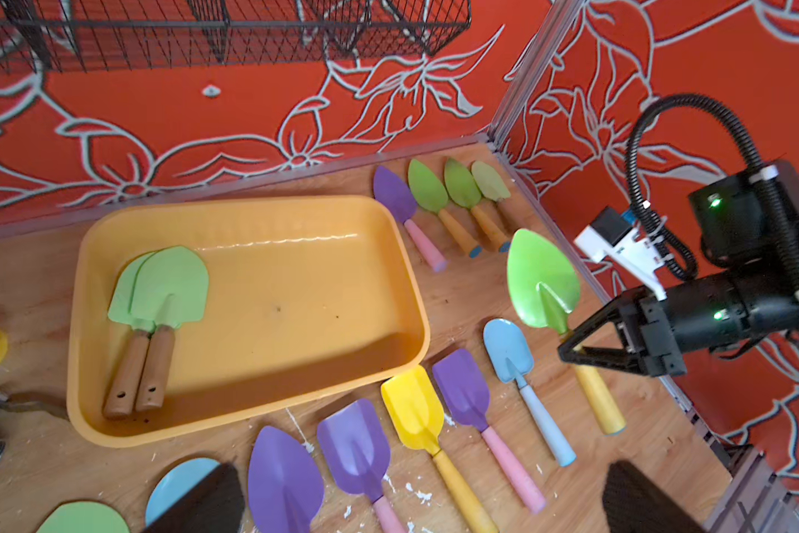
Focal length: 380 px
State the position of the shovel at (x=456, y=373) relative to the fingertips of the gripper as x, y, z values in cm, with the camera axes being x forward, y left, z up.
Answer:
41.9, -5.0, -8.4
